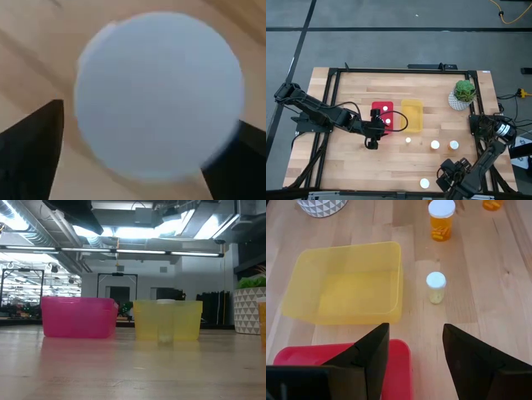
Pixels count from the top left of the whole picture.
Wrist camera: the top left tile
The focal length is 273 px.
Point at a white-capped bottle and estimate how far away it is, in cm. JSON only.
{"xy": [159, 93], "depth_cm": 6.8}
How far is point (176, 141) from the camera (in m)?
0.070
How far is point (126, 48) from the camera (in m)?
0.066
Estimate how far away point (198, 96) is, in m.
0.069
